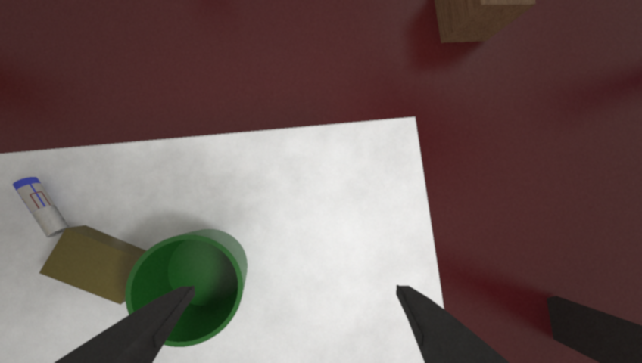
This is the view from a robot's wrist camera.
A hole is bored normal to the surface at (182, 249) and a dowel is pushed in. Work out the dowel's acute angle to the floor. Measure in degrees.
89 degrees
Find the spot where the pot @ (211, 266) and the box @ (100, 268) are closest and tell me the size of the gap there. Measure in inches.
0.5 in
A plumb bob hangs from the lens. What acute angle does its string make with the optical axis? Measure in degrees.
10 degrees
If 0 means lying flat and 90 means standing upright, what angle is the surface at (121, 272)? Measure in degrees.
0 degrees
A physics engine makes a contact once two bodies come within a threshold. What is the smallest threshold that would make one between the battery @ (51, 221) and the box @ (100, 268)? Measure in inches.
0.4 in
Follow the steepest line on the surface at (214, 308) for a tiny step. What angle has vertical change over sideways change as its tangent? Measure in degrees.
87 degrees
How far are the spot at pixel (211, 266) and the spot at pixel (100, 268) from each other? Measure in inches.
4.5 in
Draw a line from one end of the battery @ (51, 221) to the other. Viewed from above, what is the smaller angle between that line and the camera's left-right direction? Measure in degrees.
58 degrees
